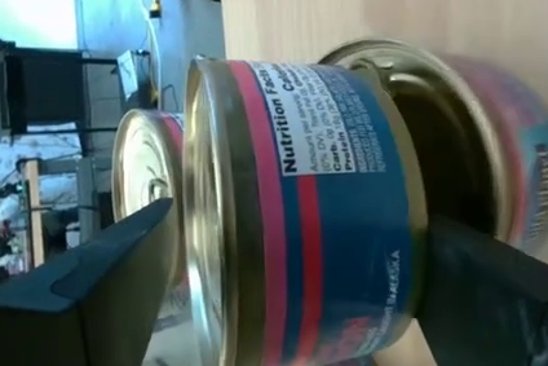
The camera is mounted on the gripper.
Along the tool axis, the gold-lidded tin seen at 143,181 sits beyond the tool tip by 6.6 cm.
Aiming the tool tip at the blue-and-pink labelled tin seen at 304,202 without moving forward requires 0.1 cm to the right and 1.6 cm up.
Seen from the wrist camera, the gold-lidded tin seen at 143,181 is offset from the fingertips by 5.5 cm to the left.
